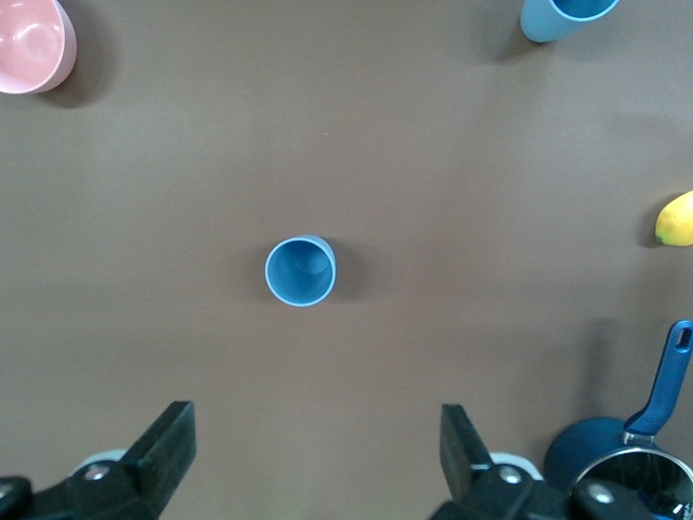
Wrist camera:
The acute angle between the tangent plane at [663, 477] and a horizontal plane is 29 degrees.
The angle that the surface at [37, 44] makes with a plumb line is 87 degrees.
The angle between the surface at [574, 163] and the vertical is 90 degrees.
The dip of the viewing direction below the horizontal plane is 79 degrees.
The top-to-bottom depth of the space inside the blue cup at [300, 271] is 9.9 centimetres.
